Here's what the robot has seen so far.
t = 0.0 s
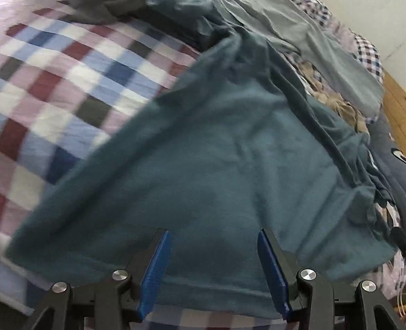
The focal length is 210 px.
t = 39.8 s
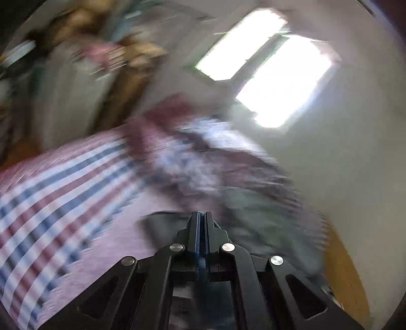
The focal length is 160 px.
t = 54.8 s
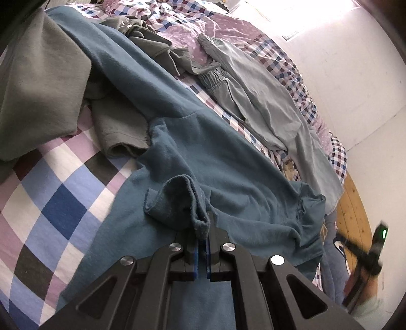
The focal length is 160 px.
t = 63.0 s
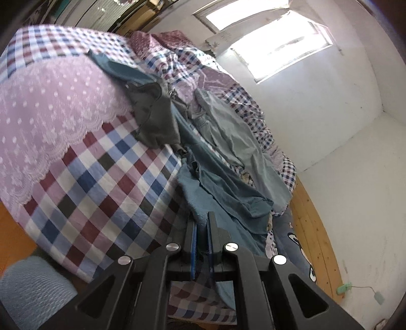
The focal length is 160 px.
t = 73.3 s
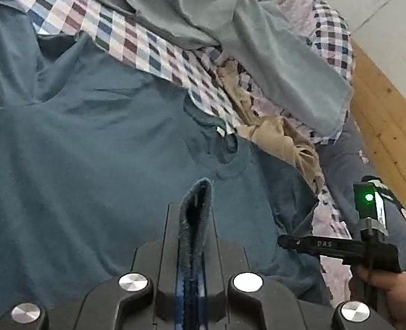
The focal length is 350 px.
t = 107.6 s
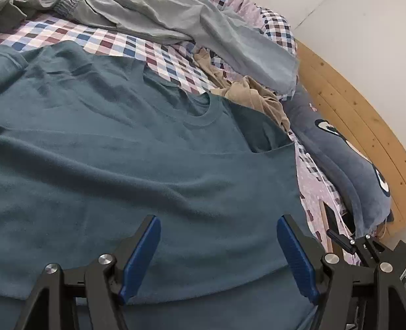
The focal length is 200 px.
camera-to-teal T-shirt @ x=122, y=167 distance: 14 cm
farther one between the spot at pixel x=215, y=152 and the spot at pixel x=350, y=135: the spot at pixel x=350, y=135
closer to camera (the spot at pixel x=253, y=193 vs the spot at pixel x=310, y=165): the spot at pixel x=253, y=193
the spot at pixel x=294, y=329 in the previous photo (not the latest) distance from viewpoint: 7 cm
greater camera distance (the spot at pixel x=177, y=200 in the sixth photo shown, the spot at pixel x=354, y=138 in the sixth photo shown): the spot at pixel x=354, y=138 in the sixth photo shown
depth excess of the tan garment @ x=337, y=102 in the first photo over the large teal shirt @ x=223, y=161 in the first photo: 28 cm
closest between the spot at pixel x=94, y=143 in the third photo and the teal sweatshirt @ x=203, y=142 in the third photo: the spot at pixel x=94, y=143 in the third photo
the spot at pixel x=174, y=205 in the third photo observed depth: 11 cm
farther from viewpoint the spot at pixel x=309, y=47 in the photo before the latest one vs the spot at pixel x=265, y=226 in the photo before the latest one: the spot at pixel x=309, y=47 in the photo before the latest one
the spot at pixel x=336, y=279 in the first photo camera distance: 19 cm
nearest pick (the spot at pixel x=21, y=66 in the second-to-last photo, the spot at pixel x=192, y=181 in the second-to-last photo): the spot at pixel x=21, y=66 in the second-to-last photo
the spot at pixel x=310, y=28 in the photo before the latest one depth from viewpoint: 101 cm
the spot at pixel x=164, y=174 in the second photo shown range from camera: 60 cm
